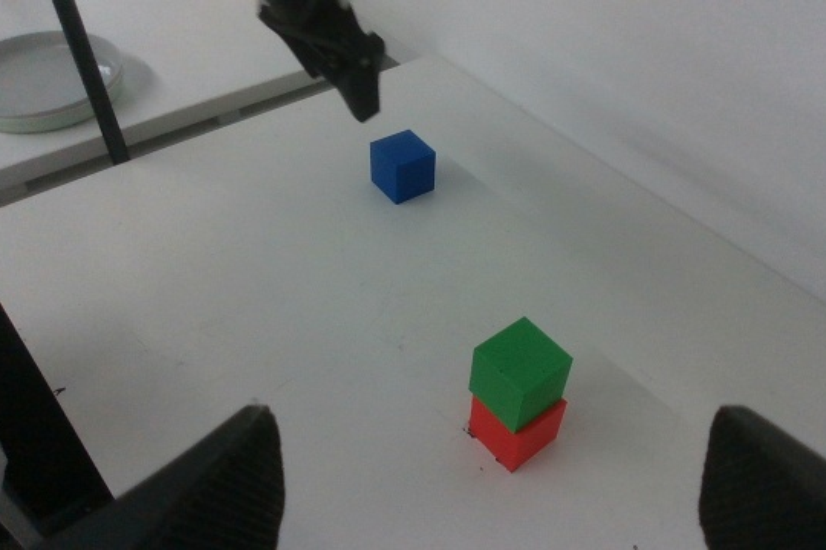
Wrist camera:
distance camera the red cube at (511, 445)
[A] 507 mm [B] 2254 mm [C] 1371 mm [D] 834 mm
[A]
how far the small matte green cube at (522, 364) from gripper fingers
[A] 356 mm [B] 1008 mm [C] 599 mm
[A]
In order to align with the red cube at (511, 445), should the arm translate left or right?
[A] right [B] left
[A]
